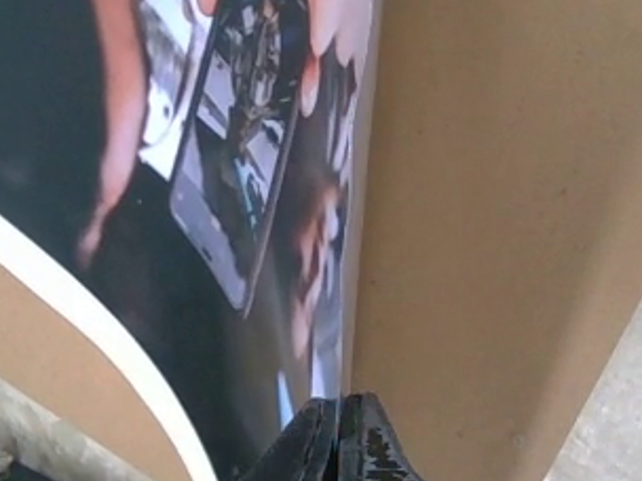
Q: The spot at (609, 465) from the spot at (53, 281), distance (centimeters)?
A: Best guess: 23.5 centimeters.
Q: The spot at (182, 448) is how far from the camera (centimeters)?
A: That's 37.2 centimeters.
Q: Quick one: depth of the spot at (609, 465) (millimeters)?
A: Approximately 305 millimeters.
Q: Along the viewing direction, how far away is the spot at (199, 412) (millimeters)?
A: 366 millimeters, roughly.
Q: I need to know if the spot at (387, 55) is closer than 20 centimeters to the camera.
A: nope
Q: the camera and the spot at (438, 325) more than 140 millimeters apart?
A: yep
